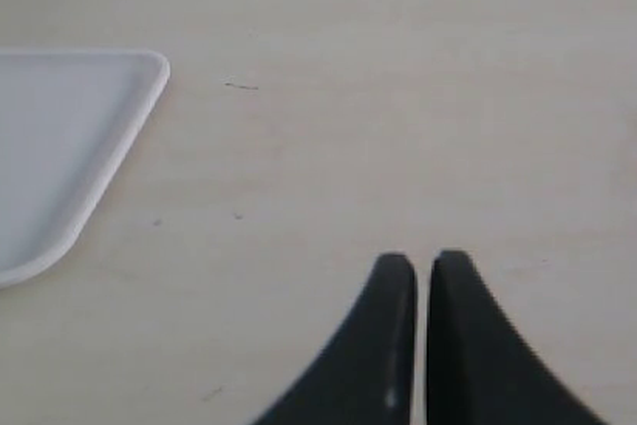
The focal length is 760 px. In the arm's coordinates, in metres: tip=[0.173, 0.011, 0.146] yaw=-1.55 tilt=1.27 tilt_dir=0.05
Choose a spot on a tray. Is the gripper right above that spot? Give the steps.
Tray: at (30, 153)
Where the gripper would land: below the picture
Gap right in the picture ≈ -0.232 m
Gap up in the picture ≈ 0.247 m
Picture right, in the arm's axes = (cos(yaw), sin(yaw)) = (cos(-1.55), sin(-1.55)) = (0.021, -1.000)
Picture up, in the arm's axes = (-sin(yaw), cos(yaw)) = (1.000, 0.021)
Move = gap right · picture right + gap up · picture up = -0.232 · (0.021, -1.000) + 0.247 · (1.000, 0.021) = (0.242, 0.237) m
Goal = tip + move = (0.173, 0.011) + (0.242, 0.237) = (0.415, 0.248) m
Distance to move = √(0.242² + 0.237²) = 0.339 m
Lined up (within 0.02 m)? 0.339 ≥ 0.02, so no
